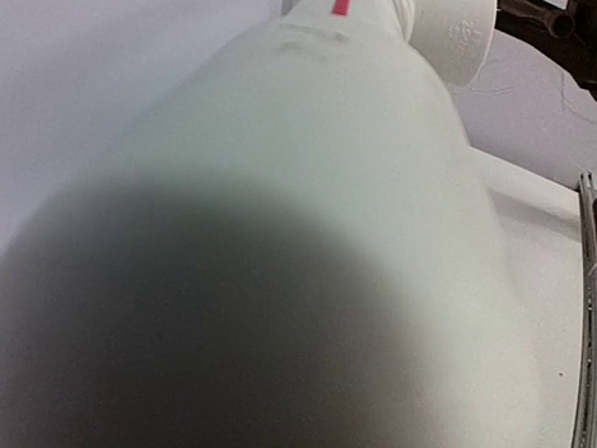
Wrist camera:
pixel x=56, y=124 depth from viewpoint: 49.6 cm
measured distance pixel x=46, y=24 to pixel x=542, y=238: 79.9 cm
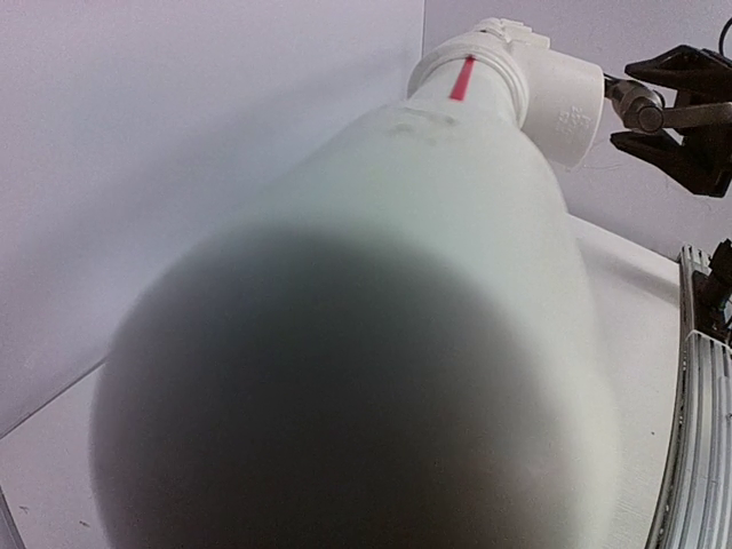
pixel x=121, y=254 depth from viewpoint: 47.0 cm
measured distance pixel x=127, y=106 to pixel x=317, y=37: 35.7 cm
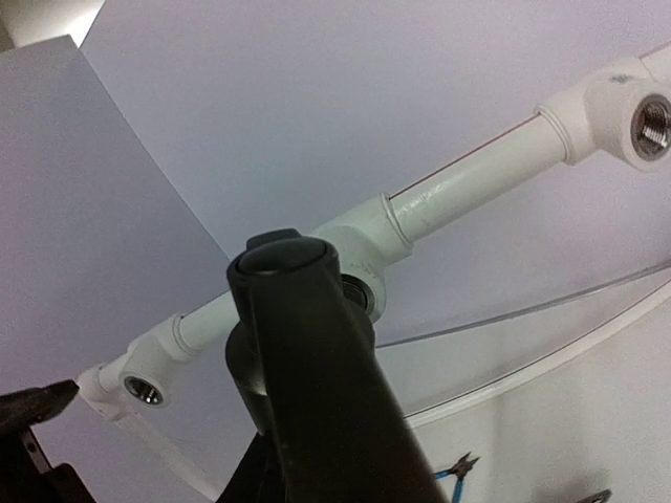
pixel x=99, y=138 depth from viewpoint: 58.7 cm
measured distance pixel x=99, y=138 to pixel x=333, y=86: 47.0 cm
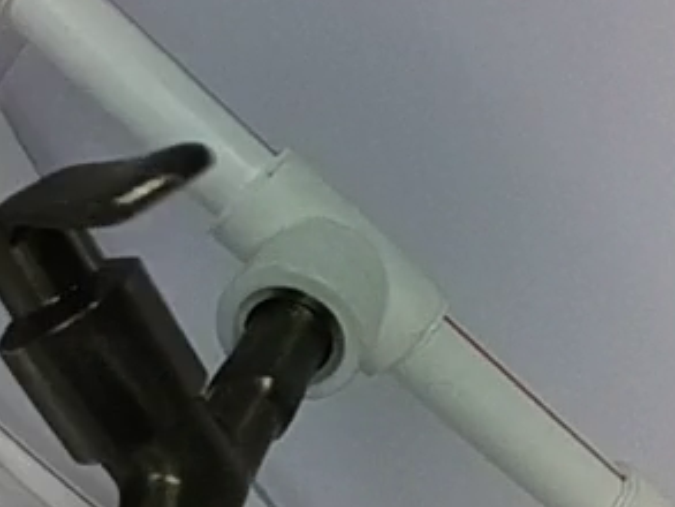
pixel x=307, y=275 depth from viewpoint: 19.3 cm
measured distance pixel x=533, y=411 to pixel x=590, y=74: 43.2 cm
